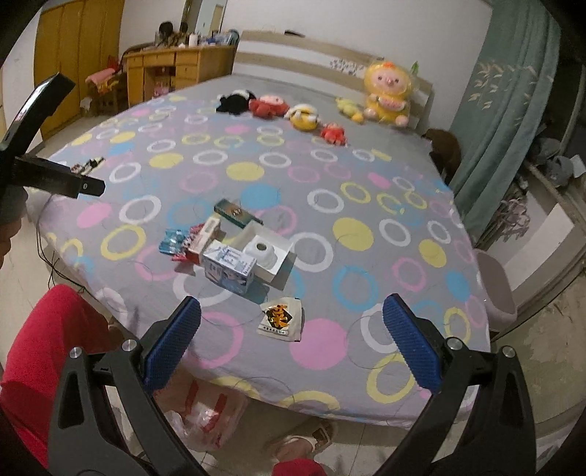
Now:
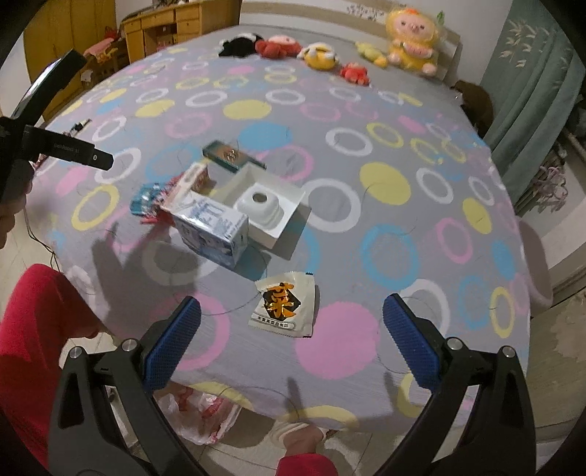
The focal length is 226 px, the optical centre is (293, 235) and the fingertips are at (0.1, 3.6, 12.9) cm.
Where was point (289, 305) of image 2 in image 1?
[284, 319]
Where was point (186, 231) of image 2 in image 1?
[212, 268]
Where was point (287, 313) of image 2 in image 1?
[283, 324]
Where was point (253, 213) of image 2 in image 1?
[257, 258]
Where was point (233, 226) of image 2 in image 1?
[248, 265]
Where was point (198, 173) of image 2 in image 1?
[215, 225]
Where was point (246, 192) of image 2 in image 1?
[251, 242]
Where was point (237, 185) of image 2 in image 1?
[244, 237]
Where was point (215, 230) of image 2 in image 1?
[236, 268]
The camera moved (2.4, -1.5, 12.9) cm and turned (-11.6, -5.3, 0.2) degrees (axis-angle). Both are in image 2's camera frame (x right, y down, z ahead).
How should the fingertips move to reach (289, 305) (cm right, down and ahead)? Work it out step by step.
In image 1: (284, 319)
Lens distortion: too large to triangulate
Depth by eye ≈ 24.6 cm
Right of the camera ≈ -0.5 cm
Down from the camera ≈ 7.9 cm
From the fingertips = (right, down, depth) − fingertips = (-0.5, 7.9, 24.6) − (0.1, 3.6, 12.9) = (-0.6, 4.3, 11.7) cm
Between the fingers? no
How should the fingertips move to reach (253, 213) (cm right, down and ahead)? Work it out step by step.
In image 1: (257, 258)
Lens distortion: small
Corrected for the turn = (257, 258) rotated by (11.6, 5.3, -0.2) degrees = (278, 212)
Disparity in x = 278 − 253 = 25 px
Pixels from centre = 278 − 293 = -15 px
Depth = (focal length × move right − pixels from centre × move ahead) / disparity = (226 × 2.4 − (-15) × 12.9) / 25 = (542.4 − (-193.5)) / 25 = 735.9 / 25 = 29.4 cm
Right of the camera = (x − centre x) × depth / focal length = (253 − 293) × 29.4 / 226 = -5.2 cm
Down from the camera = (y − centre y) × depth / focal length = (213 − 235) × 29.4 / 226 = -2.9 cm
From the fingertips = (right, down, depth) − fingertips = (-5.2, -2.9, 29.4) − (0.1, 3.6, 12.9) = (-5.3, -6.5, 16.5) cm
Between the fingers? no
